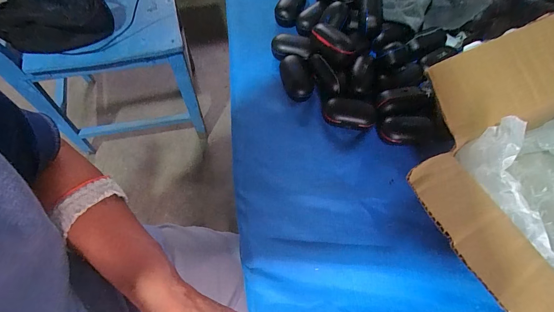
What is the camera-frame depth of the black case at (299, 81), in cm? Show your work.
Opposite edges: (290, 55), (304, 101)
Actual span across the line of sight ≈ 6.6 cm
Apparent span = √((304 − 290)² + (101 − 55)²) = 48 px
Focal length ≈ 290 px
Depth = focal length × actual span ÷ apparent span = 290 × 6.6 ÷ 48 = 39.9 cm
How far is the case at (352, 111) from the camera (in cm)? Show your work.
Opposite edges: (321, 108), (376, 116)
Actual span across the line of sight ≈ 7.1 cm
Apparent span = √((376 − 321)² + (116 − 108)²) = 56 px
Depth = focal length × actual span ÷ apparent span = 290 × 7.1 ÷ 56 = 36.8 cm
